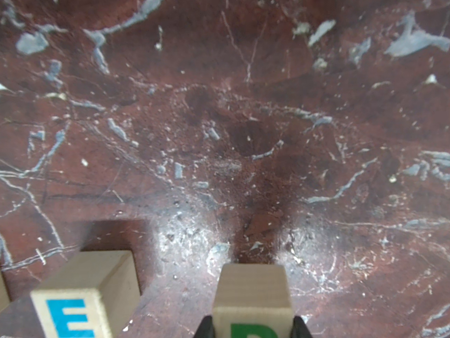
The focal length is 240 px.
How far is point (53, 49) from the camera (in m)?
0.097
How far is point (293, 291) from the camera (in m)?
0.132
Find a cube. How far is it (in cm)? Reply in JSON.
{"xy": [253, 314], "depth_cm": 8.4}
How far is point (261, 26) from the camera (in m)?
0.095
